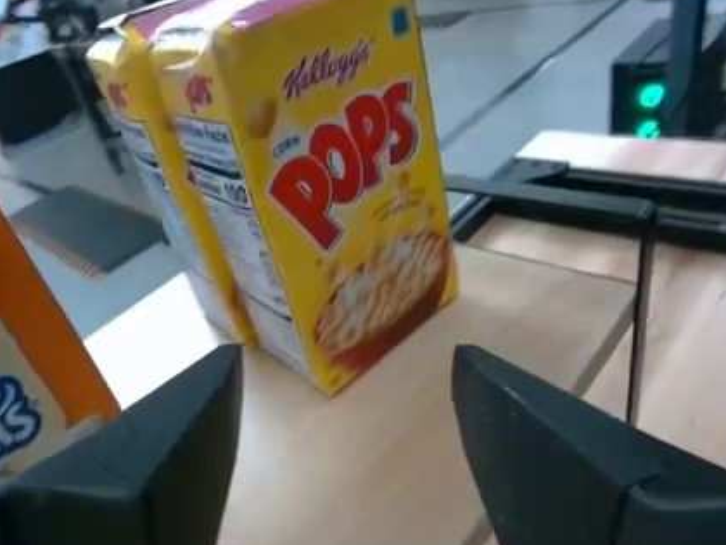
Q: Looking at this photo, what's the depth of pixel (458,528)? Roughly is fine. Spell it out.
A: six inches
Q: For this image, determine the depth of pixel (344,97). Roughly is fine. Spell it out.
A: seven inches
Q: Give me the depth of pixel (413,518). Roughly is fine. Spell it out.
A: six inches
